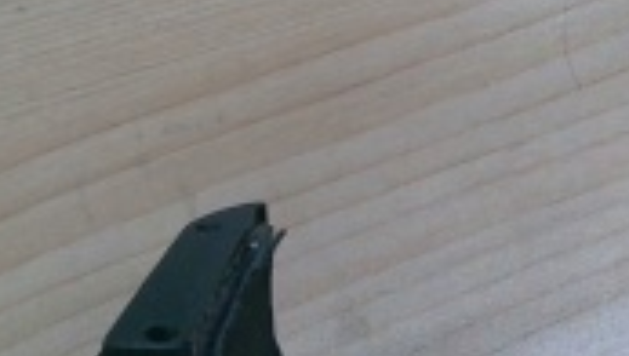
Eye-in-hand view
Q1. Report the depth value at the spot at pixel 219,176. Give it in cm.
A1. 15.6 centimetres, roughly.

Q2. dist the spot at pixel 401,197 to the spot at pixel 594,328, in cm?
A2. About 4.3 centimetres, straight-line.

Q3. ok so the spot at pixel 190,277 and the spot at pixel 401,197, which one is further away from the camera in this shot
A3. It would be the spot at pixel 401,197.

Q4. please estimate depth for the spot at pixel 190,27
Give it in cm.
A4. It's about 17.9 centimetres away.

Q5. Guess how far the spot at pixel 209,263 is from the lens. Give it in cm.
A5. It's 8.4 centimetres away.

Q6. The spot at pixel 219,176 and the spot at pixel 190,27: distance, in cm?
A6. roughly 4.1 centimetres

